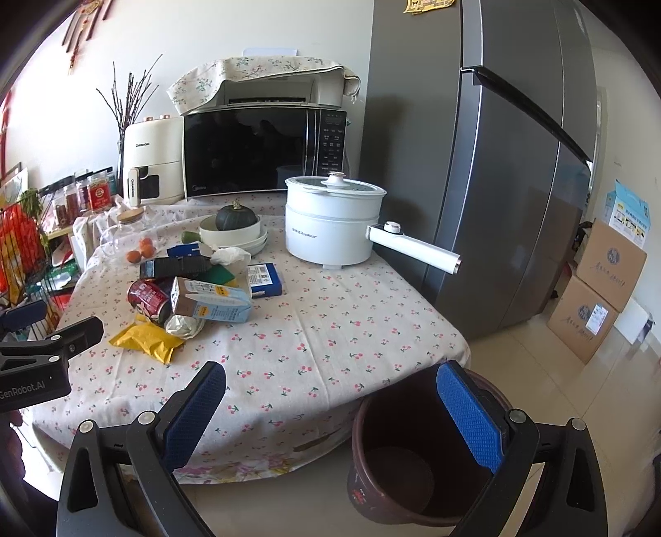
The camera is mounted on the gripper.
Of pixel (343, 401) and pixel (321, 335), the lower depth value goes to pixel (343, 401).
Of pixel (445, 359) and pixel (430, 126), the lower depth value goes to pixel (445, 359).
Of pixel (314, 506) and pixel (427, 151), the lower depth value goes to pixel (314, 506).
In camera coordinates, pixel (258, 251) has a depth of 22.9 inches.
